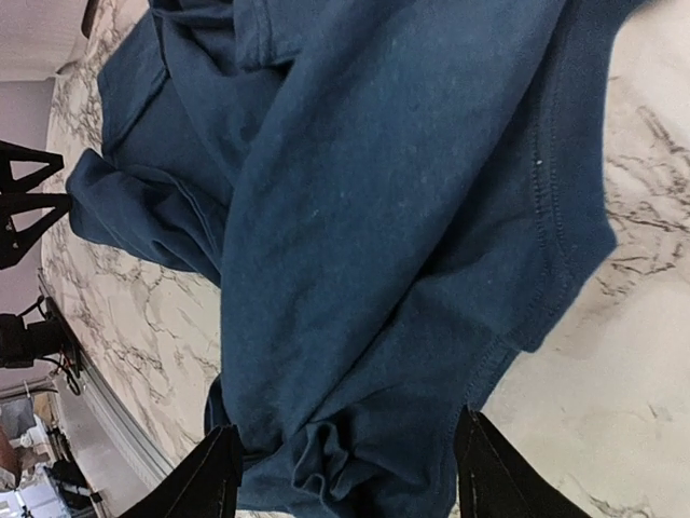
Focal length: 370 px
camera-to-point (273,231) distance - 0.139 m.
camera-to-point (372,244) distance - 0.130 m.
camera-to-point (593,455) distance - 0.114 m.
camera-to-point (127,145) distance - 0.290 m.
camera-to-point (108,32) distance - 0.337 m.
